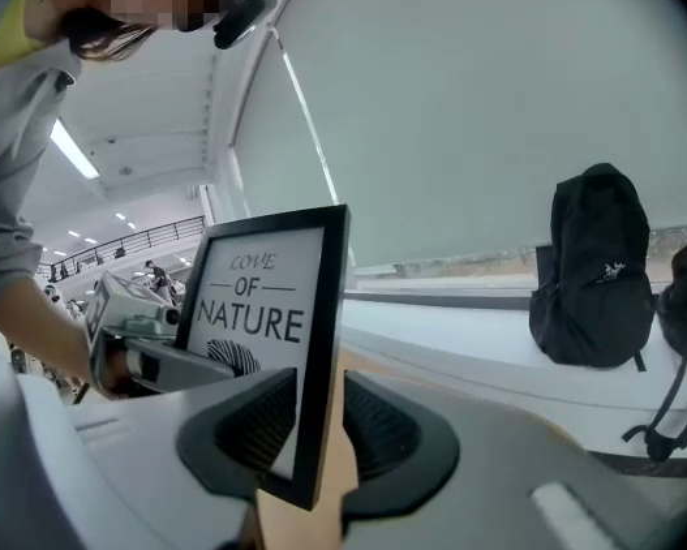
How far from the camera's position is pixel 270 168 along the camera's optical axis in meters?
1.484

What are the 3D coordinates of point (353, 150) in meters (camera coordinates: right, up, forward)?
(0.059, 0.571, 0.820)

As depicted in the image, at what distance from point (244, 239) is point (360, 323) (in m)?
0.827

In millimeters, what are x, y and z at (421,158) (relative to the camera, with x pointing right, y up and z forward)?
(284, 409, 624)

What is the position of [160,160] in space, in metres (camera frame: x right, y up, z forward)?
(-2.620, 1.704, 1.910)

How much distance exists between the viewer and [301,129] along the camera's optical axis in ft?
3.342

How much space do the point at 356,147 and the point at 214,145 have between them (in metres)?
2.454

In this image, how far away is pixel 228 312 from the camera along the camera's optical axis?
0.141m

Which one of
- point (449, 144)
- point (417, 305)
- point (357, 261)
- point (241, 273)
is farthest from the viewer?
point (357, 261)

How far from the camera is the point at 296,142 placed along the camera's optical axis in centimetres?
110.5

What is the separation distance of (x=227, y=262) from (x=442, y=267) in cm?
89.4

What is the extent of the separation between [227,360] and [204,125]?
310.2cm

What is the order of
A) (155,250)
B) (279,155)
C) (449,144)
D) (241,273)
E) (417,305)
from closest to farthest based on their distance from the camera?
(241,273)
(449,144)
(417,305)
(279,155)
(155,250)

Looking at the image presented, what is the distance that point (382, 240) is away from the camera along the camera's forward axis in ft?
2.910

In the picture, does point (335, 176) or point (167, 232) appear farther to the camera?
point (167, 232)

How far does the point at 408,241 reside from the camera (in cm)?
78.7

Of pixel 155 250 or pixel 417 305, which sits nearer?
pixel 417 305

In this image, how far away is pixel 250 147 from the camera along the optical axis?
1.667 meters

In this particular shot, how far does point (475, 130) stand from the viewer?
1.522 ft

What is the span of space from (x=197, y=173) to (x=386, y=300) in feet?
11.846

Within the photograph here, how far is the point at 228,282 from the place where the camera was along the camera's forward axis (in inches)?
5.89

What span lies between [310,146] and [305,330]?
1200 mm

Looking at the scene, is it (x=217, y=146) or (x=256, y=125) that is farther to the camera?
(x=217, y=146)
